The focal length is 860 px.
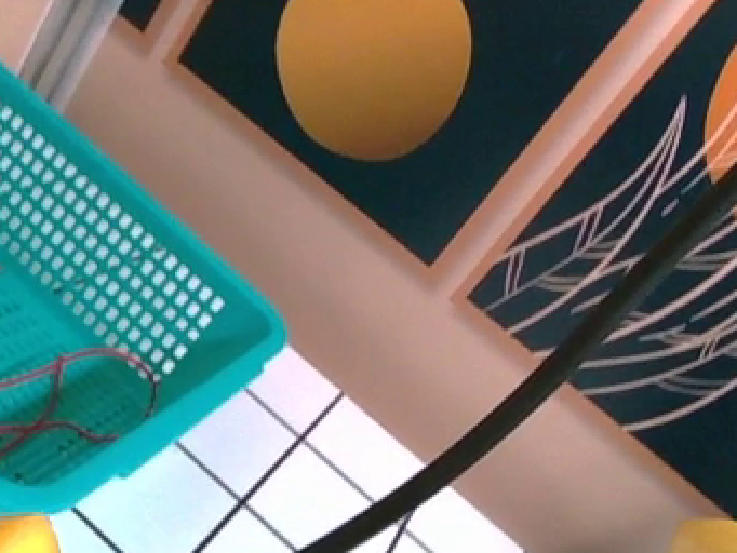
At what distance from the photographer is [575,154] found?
0.705 metres

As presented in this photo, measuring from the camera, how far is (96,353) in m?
0.548

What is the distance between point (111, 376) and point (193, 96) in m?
0.338

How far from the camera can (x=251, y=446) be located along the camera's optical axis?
610 millimetres

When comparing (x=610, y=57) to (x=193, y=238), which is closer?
(x=193, y=238)

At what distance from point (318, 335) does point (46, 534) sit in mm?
724

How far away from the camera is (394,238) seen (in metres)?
0.771

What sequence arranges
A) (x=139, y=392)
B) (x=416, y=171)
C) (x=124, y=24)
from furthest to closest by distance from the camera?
(x=124, y=24)
(x=416, y=171)
(x=139, y=392)

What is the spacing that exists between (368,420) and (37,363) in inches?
11.51

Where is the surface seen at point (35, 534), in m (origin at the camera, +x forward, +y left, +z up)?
(0.088, 0.034, -0.027)

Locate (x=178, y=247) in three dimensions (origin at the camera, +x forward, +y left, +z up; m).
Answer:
(0.559, 0.125, 0.019)

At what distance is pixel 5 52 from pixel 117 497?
0.478 meters

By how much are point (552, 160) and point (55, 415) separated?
1.426ft

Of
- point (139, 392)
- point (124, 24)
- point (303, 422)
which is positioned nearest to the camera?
point (139, 392)

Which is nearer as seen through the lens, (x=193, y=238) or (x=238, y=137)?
(x=193, y=238)

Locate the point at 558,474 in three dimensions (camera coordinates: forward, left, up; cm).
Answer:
(77.3, -16.9, -17.6)

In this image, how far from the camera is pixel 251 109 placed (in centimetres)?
78.5

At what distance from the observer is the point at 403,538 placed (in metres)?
0.633

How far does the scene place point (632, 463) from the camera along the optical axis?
75.0 centimetres

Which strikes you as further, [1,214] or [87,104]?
[87,104]

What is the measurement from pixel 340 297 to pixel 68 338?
0.293m

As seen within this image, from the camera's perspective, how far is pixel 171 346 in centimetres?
56.4

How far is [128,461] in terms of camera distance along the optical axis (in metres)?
0.380
